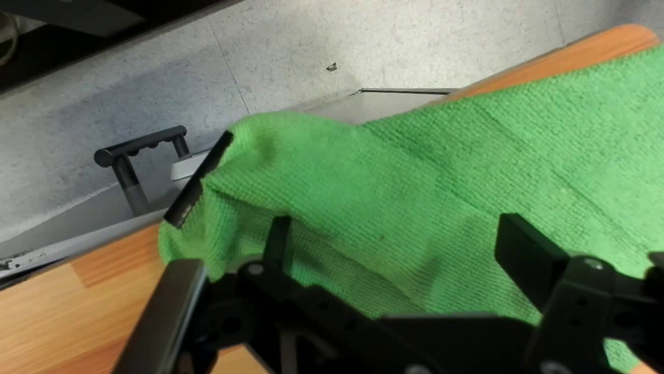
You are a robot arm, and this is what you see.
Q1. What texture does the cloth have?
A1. Fine ribbed weave

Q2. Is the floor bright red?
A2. No, the floor is light grey.

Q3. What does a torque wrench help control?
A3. How tightly a bolt is fastened

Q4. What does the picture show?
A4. A robot gripper is above a green cloth draped over the edge of a wooden surface, with a grey floor below.

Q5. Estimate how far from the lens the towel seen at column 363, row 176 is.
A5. ~0.171 metres

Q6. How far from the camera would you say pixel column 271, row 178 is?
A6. ~0.154 metres

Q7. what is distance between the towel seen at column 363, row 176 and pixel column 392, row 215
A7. ~0.021 metres

